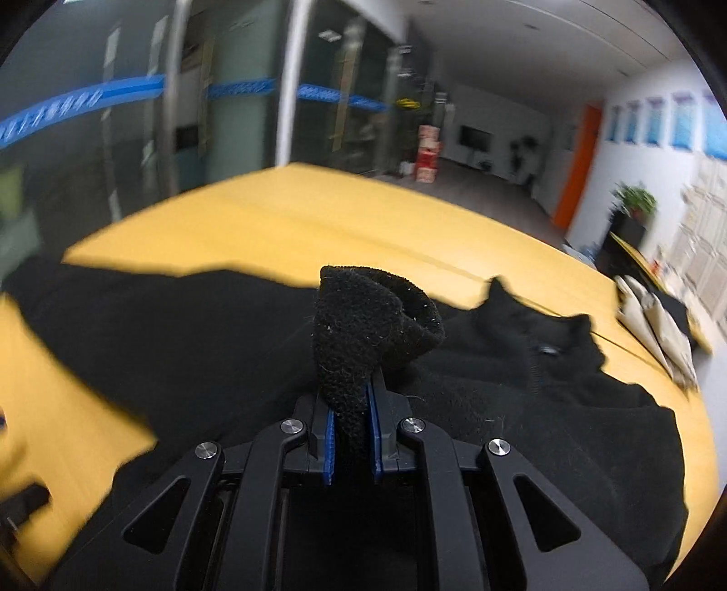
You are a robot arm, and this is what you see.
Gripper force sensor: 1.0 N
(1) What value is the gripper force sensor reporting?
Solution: The gripper force sensor reports 1.0 N.
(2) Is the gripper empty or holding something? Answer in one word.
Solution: Holding
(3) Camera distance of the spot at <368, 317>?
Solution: 10.6 cm
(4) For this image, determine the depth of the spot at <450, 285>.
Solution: 37.6 cm
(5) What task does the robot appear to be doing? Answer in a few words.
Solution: Handling a dark garment
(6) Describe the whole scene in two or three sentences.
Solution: A black two-jawed gripper pinches a bunched-up part of a piece of black clothing spread over a yellow surface. Behind it is an indoor space with glass panels carrying a blue stripe on the left and a white wall on the right. A green plant and an orange vertical panel can be seen in the background.
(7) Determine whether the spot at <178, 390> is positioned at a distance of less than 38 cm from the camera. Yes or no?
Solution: yes
